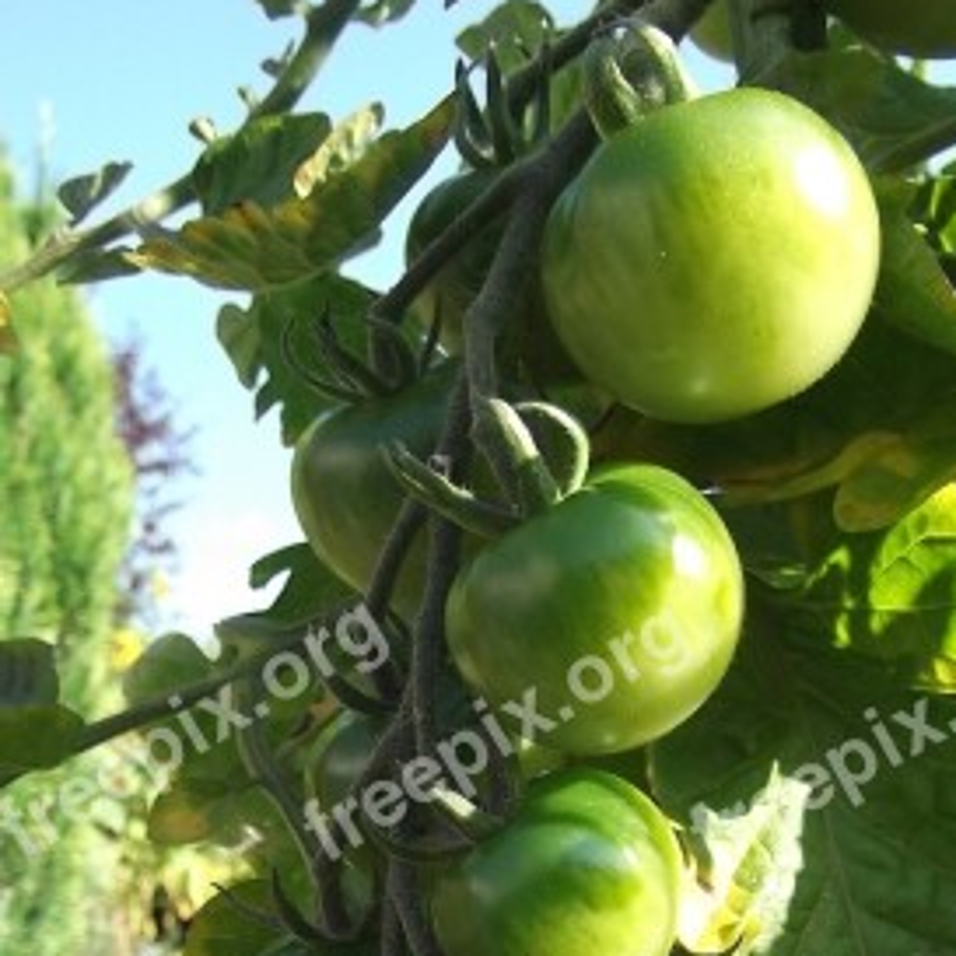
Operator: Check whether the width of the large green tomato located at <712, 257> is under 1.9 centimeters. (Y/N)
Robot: N
